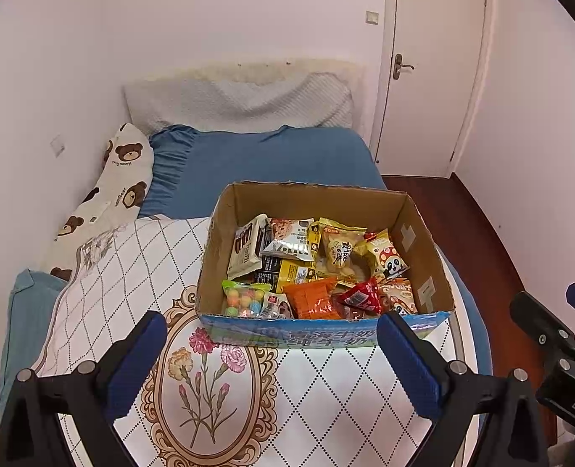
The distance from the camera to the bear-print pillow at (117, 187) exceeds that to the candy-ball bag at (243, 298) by 67 cm.
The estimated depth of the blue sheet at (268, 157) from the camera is 128 cm.
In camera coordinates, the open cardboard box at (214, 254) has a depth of 35 cm.
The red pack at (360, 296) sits 35 cm from the camera.
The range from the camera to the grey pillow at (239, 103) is 137 cm.
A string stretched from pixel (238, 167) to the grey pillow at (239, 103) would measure 48 cm.
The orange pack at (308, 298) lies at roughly 34 cm from the camera.
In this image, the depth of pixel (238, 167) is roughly 122 cm.
